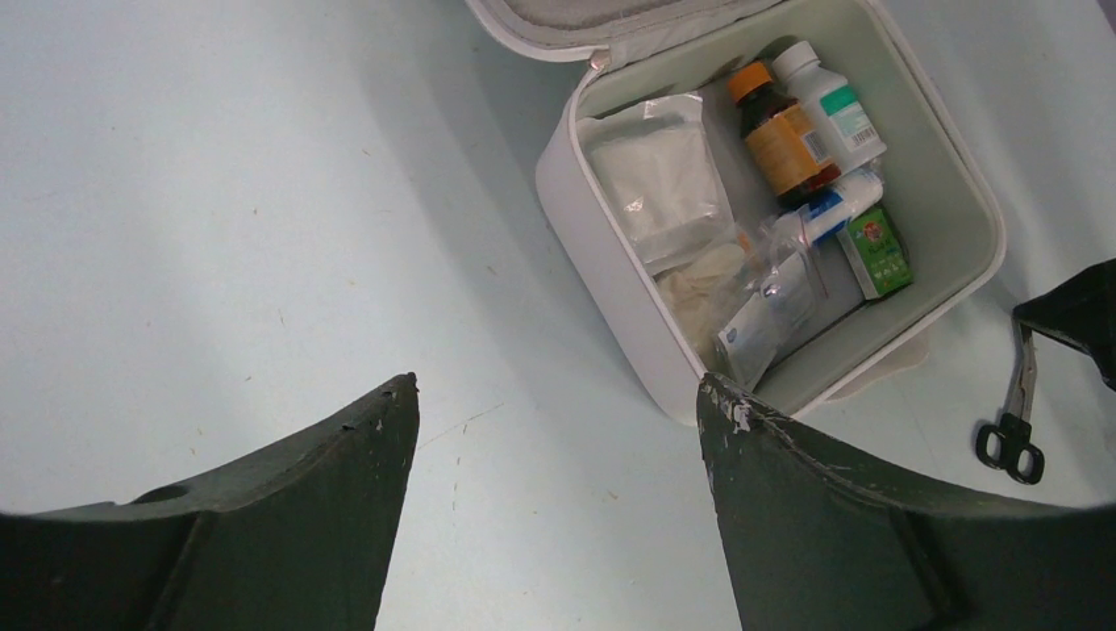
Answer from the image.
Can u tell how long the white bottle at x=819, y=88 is About 0.099 m.
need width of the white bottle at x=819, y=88 About 0.036 m.
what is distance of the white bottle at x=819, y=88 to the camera About 0.400 m.
